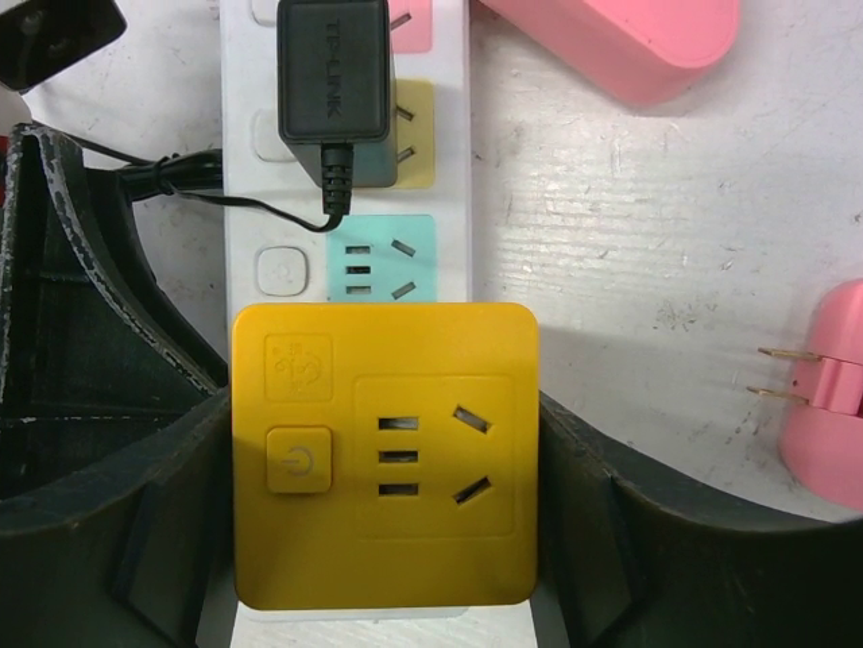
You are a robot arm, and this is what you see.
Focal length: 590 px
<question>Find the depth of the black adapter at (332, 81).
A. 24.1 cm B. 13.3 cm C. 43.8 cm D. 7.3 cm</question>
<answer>B. 13.3 cm</answer>
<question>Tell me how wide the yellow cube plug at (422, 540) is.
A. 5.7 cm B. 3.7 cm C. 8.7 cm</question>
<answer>A. 5.7 cm</answer>
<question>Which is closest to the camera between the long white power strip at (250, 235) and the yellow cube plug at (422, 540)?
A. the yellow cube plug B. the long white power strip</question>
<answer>A. the yellow cube plug</answer>
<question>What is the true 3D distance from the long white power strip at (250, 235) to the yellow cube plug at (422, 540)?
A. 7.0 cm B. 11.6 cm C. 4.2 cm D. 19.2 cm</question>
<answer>B. 11.6 cm</answer>
